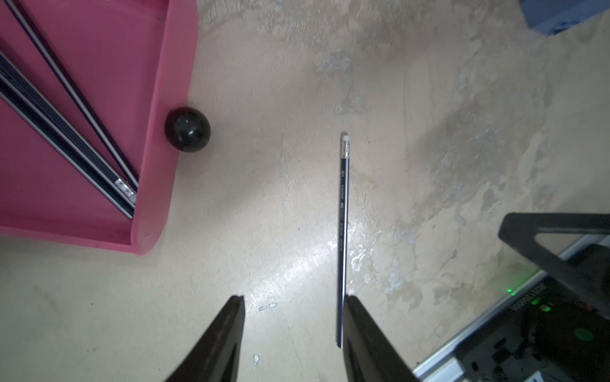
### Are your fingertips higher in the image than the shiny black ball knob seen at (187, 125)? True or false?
false

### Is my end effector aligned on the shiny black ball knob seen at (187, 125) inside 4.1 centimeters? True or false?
false

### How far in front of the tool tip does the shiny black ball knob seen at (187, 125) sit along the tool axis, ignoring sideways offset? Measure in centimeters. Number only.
8.4

